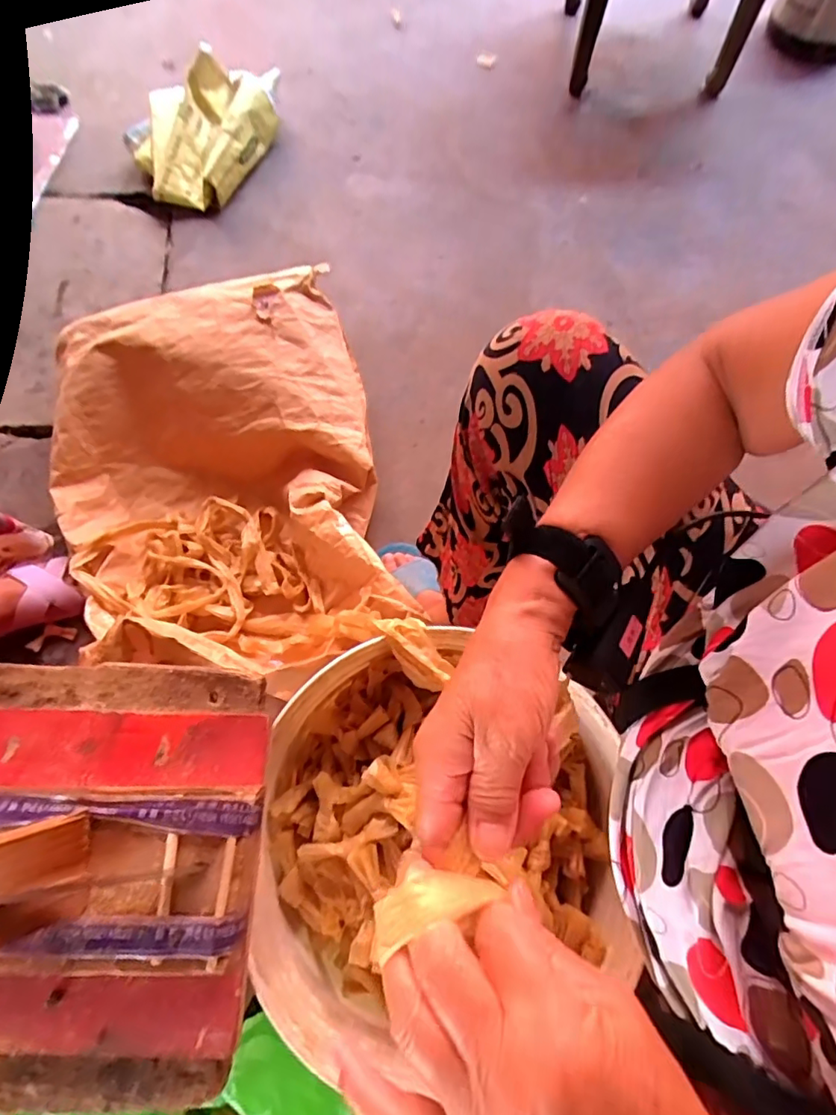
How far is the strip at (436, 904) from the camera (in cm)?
23.1
